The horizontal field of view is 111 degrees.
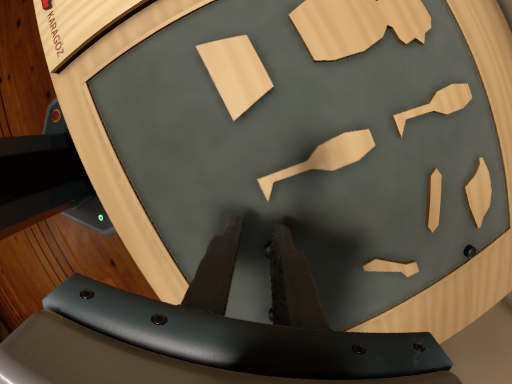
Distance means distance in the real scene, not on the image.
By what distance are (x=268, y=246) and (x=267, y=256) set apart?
0.41 inches

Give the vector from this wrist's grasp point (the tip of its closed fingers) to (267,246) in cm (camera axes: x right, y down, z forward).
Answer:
(1.0, 1.8, 4.3)

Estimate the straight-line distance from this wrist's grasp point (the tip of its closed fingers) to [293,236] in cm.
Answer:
6.3

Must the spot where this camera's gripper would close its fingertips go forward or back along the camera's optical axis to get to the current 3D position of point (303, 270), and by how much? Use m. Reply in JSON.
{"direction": "back", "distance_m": 0.071}

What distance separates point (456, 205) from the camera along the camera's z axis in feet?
0.80

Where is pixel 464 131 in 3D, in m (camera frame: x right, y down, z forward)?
(0.235, -0.068, 0.227)

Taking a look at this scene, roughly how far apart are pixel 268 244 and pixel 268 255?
1.1 centimetres

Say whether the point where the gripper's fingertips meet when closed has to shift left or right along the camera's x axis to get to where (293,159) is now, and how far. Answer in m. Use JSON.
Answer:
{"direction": "right", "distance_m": 0.034}

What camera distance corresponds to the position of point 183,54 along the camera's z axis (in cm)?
22.2

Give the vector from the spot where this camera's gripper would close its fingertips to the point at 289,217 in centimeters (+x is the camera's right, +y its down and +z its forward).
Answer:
(3.2, -0.9, 4.6)

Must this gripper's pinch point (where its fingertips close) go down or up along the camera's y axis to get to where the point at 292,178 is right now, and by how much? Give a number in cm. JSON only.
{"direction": "up", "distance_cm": 4.6}

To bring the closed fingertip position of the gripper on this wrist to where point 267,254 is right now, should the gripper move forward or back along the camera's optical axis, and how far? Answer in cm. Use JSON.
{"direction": "forward", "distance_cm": 4.2}

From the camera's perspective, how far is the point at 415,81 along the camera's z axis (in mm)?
219

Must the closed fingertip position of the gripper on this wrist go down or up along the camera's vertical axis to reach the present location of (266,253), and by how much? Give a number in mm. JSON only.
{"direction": "down", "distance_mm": 25}

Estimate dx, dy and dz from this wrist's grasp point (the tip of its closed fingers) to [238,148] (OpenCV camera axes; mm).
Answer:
(-17, -74, 34)

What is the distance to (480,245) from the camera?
255 mm

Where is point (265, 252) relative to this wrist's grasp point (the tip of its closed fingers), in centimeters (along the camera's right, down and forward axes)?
(0.8, 2.4, 4.3)

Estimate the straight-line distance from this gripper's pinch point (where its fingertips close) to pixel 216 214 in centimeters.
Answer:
6.3

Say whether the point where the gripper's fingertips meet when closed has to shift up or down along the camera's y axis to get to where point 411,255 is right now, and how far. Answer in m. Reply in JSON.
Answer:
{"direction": "down", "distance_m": 0.039}
